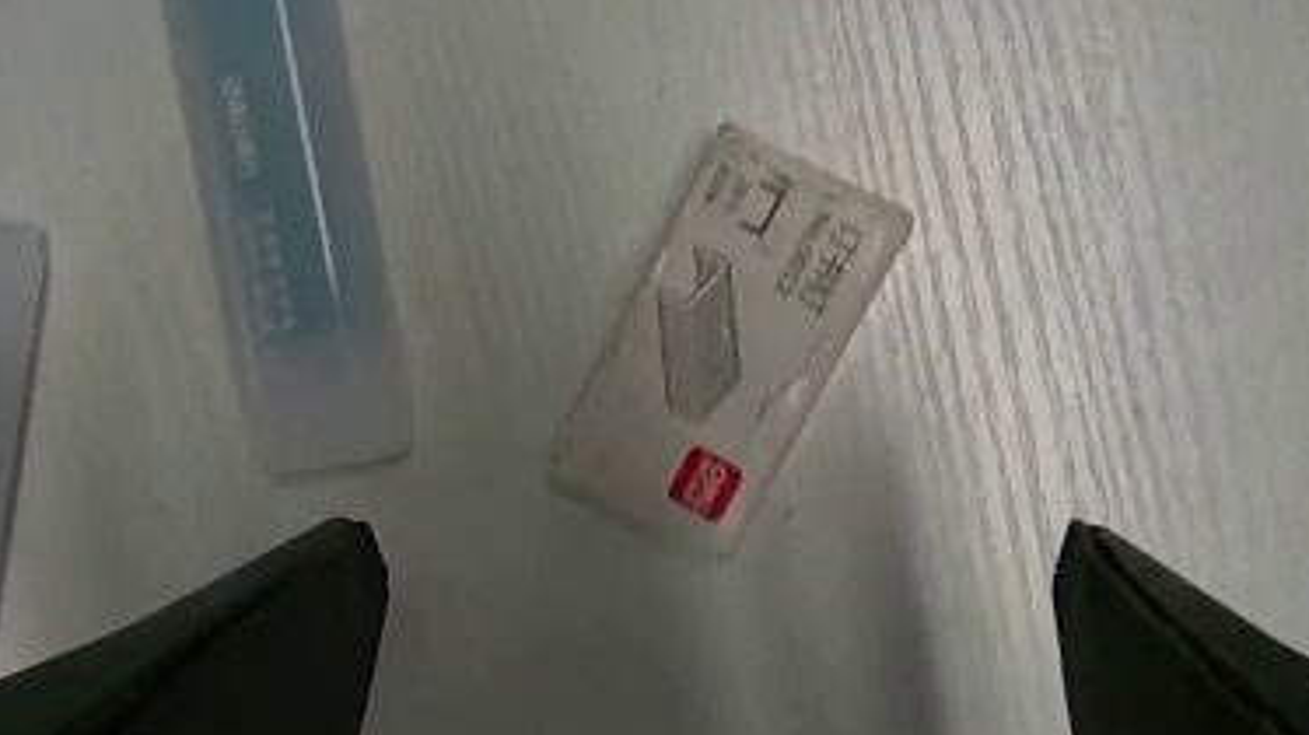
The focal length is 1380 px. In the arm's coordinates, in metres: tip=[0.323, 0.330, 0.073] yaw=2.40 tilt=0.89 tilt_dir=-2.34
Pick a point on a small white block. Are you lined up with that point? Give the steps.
Small white block: pixel (726, 341)
Where the gripper would land if lowered straight down: (720, 524)
Offset right in the image ~ 0.000 m
Offset up in the image ~ 0.025 m
Image right, in the arm's axes = (cos(yaw), sin(yaw)) = (cos(2.40), sin(2.40)) = (-0.737, 0.675)
Image up, in the arm's axes = (-sin(yaw), cos(yaw)) = (-0.675, -0.737)
Move = offset right * image right + offset up * image up = 0.000 * (-0.737, 0.675) + 0.025 * (-0.675, -0.737) = (-0.017, -0.018) m
New position = tip + move = (0.323, 0.330) + (-0.017, -0.018) = (0.306, 0.312) m
Distance to move = sqrt((-0.017)**2 + (-0.018)**2) = 0.025 m
Lined up (within 0.02 m)? 0.025 >= 0.02, so no
